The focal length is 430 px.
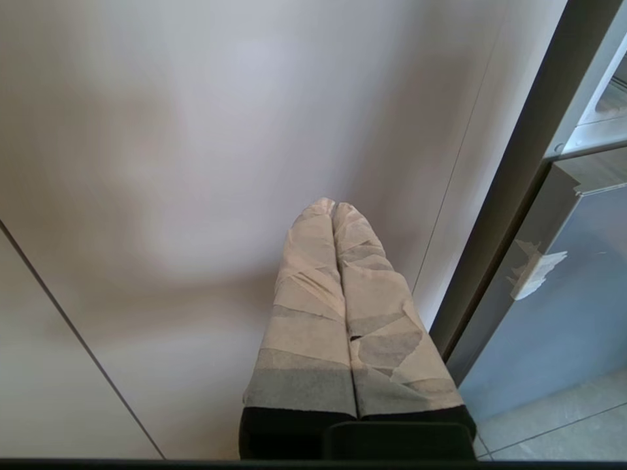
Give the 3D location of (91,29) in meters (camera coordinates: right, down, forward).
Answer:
(-0.150, -0.139, 0.282)

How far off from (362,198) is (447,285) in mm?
309

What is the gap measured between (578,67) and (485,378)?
614mm

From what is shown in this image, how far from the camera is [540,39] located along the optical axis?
1.392 feet

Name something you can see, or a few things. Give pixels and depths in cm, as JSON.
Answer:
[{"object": "cabinet", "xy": [170, 164], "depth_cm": 37.4}]

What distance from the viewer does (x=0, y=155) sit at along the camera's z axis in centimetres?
31.5

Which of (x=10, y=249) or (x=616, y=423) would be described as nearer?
(x=10, y=249)

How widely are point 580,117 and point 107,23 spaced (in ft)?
1.620

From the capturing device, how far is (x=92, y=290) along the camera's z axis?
1.464ft

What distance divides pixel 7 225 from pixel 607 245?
2.335ft

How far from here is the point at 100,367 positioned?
55.0cm

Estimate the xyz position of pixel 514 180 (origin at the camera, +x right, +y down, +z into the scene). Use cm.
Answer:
(26.3, -7.2, 57.3)

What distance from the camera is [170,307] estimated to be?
20.12 inches

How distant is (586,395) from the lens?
1.189 m

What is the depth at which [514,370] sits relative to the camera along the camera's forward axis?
2.906ft

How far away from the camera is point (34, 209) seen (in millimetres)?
357

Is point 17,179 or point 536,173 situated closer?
point 17,179

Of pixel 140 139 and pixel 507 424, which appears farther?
pixel 507 424
